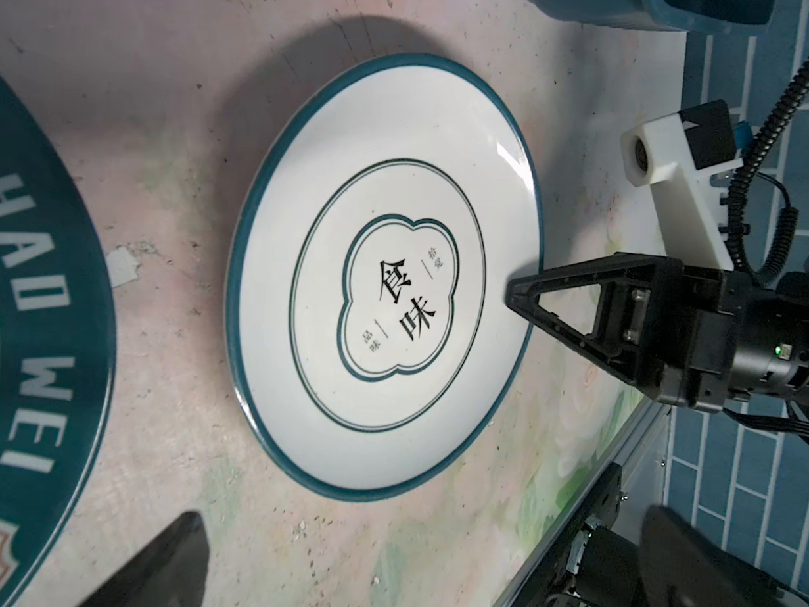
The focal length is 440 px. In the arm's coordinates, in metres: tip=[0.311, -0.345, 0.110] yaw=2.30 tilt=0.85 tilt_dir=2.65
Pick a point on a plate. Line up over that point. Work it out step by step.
Plate: at (388, 226)
Going straight down, the gripper lands at: (240, 401)
Gap right in the image ≈ 0.071 m
Gap up in the image ≈ 0.048 m
Image right, in the arm's axes = (cos(yaw), sin(yaw)) = (cos(2.30), sin(2.30)) = (-0.666, 0.746)
Image up, in the arm's axes = (-sin(yaw), cos(yaw)) = (-0.746, -0.666)
Move = gap right × image right + gap up × image up = 0.071 × (-0.666, 0.746) + 0.048 × (-0.746, -0.666) = (-0.083, 0.021) m
New position = tip + move = (0.311, -0.345) + (-0.083, 0.021) = (0.228, -0.324) m
Distance to move = √((-0.083)² + 0.021²) = 0.086 m
Lined up before moving (within 0.02 m)? 0.086 ≥ 0.02, so no
